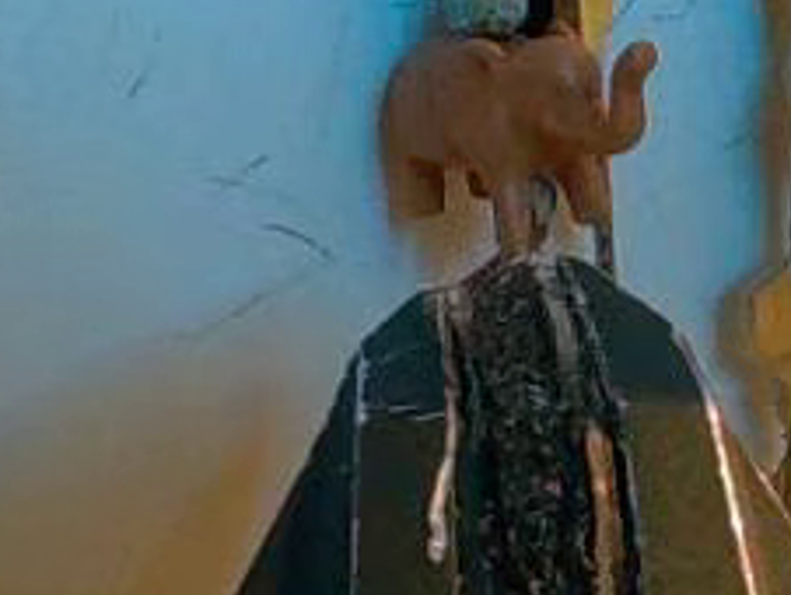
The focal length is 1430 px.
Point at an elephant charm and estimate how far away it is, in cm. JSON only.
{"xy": [516, 110], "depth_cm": 13.6}
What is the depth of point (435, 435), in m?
0.083
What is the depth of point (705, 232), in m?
0.176
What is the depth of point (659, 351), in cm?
8.8
